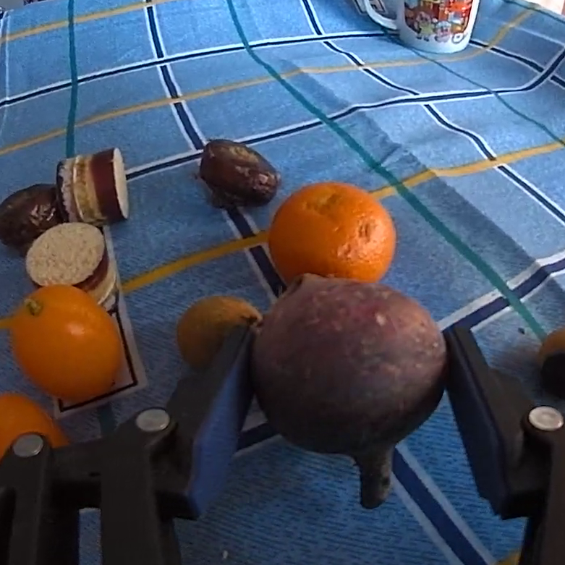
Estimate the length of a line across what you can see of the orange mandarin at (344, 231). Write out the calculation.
Physical span ~ 4.7 cm
Edge pixels: (267, 233), (395, 231)
Span in pixels = sqrt((395 - 267)**2 + (233 - 231)**2) = 128 px
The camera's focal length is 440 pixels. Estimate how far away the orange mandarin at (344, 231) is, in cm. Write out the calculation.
Distance = focal length * physical span / span in pixels = 440 * 4.7 / 128 = 16.2 cm
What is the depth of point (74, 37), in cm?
31.5
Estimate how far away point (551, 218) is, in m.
0.22
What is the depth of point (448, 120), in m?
0.29
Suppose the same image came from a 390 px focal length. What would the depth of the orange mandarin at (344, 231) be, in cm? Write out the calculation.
Distance = focal length * physical span / span in pixels = 390 * 4.7 / 128 = 14.3 cm
